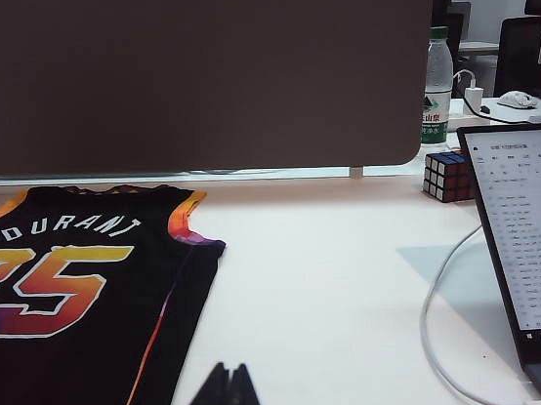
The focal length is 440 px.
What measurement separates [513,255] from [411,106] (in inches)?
15.11

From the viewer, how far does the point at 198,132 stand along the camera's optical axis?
72.7cm

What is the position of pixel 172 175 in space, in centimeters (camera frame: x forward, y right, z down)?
(79.6, -17.5, -4.9)

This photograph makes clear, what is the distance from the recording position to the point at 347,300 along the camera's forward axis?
1.394 ft

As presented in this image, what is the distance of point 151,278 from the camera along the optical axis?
0.475 meters

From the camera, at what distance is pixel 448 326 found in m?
0.382

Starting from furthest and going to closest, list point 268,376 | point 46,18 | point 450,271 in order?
point 46,18
point 450,271
point 268,376

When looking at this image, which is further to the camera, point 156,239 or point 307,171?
point 307,171

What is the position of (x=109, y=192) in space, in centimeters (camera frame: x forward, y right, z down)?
(72.6, -26.0, -1.6)

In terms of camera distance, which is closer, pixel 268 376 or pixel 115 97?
pixel 268 376

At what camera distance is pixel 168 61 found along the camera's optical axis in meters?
0.682

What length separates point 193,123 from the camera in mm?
721

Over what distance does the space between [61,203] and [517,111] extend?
114.9 centimetres

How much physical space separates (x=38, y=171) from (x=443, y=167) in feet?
2.175

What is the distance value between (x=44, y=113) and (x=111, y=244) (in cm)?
31.2

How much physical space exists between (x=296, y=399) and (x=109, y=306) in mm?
209

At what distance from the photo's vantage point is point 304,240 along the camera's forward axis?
1.789 ft

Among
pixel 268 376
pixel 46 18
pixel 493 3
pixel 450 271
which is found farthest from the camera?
pixel 493 3

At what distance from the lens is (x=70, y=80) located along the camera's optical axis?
0.705 meters

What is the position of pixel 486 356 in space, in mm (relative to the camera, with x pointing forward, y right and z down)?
(347, 170, 121)

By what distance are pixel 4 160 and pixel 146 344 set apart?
1.863 ft

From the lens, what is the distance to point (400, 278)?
0.456 meters

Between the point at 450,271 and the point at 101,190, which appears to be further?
the point at 101,190
